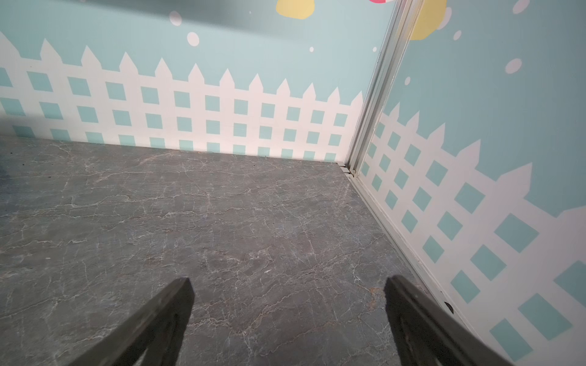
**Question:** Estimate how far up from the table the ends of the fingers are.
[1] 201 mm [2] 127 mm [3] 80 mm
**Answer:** 2

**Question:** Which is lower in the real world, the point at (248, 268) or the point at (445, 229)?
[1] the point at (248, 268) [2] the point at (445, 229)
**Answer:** 1

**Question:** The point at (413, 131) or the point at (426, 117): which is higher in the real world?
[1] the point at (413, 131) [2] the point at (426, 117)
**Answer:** 2

